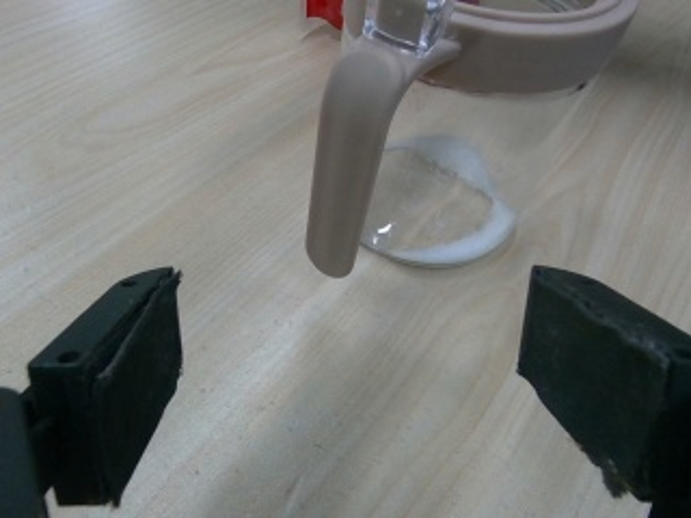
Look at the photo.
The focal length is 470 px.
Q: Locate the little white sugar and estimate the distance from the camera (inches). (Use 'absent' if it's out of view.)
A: absent
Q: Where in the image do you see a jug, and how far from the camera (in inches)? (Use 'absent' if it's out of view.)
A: x=445, y=195, 8.2in
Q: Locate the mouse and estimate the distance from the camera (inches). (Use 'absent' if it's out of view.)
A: absent
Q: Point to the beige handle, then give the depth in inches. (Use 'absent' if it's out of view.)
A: x=355, y=162, 4.6in
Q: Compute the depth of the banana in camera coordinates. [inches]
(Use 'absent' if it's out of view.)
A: absent
